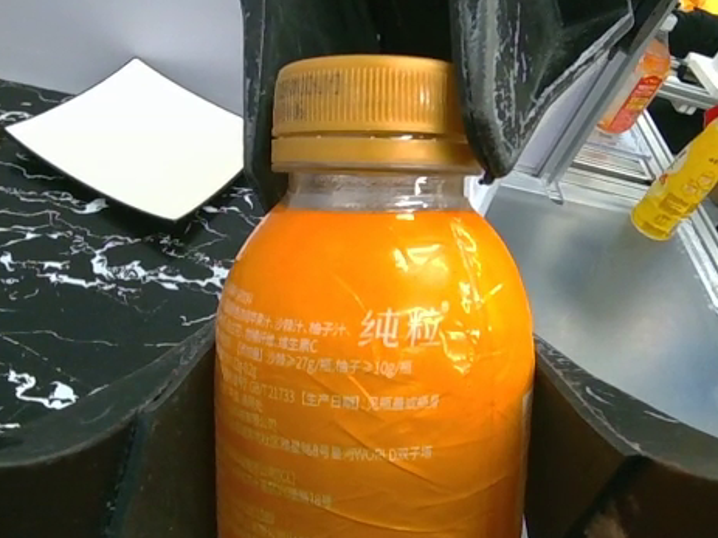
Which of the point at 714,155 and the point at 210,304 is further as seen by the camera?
the point at 714,155

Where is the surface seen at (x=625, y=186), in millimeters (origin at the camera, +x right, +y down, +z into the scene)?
(425, -131, 941)

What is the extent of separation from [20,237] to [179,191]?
156mm

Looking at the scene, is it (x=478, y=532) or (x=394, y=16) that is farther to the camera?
(x=394, y=16)

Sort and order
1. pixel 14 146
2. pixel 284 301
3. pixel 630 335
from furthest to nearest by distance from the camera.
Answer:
pixel 630 335
pixel 14 146
pixel 284 301

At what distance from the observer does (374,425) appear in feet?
0.310

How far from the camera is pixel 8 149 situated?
2.137 feet

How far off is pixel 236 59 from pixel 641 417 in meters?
0.770

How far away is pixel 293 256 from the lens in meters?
0.101

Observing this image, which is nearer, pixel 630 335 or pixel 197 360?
pixel 197 360

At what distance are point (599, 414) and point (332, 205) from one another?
0.179 ft

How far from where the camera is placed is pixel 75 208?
24.51 inches

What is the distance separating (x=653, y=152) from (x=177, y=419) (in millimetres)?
1127

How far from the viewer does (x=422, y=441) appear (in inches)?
3.77

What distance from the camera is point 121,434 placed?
0.079 m

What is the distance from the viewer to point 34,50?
76.1 centimetres

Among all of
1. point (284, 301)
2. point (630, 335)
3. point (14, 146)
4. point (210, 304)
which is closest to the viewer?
point (284, 301)

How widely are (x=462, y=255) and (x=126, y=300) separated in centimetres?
52.1

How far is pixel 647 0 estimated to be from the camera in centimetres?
45.6

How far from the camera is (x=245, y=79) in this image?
12.6 centimetres

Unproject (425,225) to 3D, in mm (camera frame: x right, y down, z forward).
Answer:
(11, -7, 102)

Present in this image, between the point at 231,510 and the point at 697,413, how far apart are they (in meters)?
0.697

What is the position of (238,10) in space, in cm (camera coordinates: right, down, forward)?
(-14.5, -31.2, 72.8)
